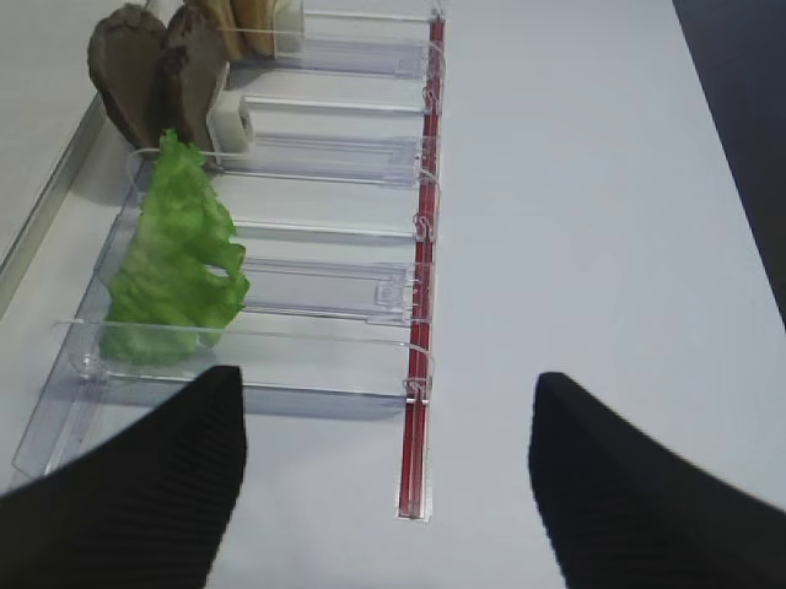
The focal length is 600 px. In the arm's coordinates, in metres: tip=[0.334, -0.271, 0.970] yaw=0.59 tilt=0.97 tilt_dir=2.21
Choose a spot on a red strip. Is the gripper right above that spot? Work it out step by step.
Red strip: pixel (423, 307)
Where the gripper would land: (422, 552)
Gap right in the image ≈ 0.004 m
Gap up in the image ≈ 0.128 m
Image right, in the arm's axes = (cos(yaw), sin(yaw)) = (cos(0.59), sin(0.59)) = (0.831, 0.556)
Image up, in the arm's axes = (-sin(yaw), cos(yaw)) = (-0.556, 0.831)
Move = gap right × image right + gap up × image up = 0.004 × (0.831, 0.556) + 0.128 × (-0.556, 0.831) = (-0.068, 0.109) m
New position = tip + move = (0.334, -0.271) + (-0.068, 0.109) = (0.266, -0.162) m
Length of the move = √((-0.068)² + 0.109²) = 0.128 m
Lined up (within 0.02 m)? 0.128 ≥ 0.02, so no
